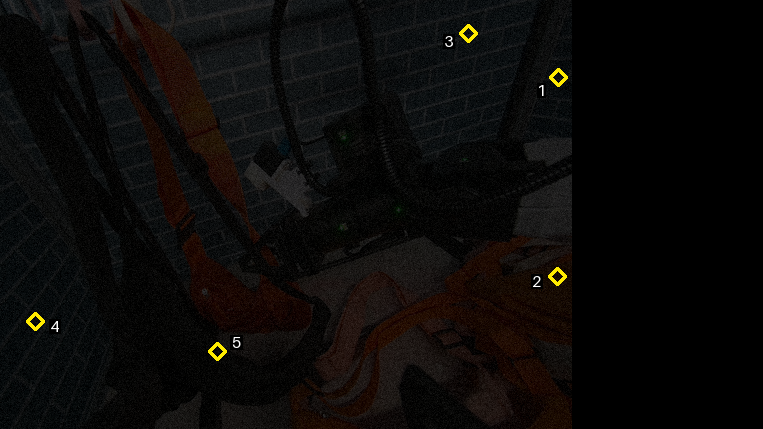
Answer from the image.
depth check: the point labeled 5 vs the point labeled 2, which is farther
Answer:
The point labeled 2
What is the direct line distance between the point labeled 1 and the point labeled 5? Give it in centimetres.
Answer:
Roughly 95.1 cm
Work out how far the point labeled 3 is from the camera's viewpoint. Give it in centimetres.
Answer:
Roughly 60.9 cm
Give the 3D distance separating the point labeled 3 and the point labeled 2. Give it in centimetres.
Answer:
Roughly 55.2 cm
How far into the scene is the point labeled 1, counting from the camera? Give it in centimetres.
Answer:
Roughly 64.0 cm
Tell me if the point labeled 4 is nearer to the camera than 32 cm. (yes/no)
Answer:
No
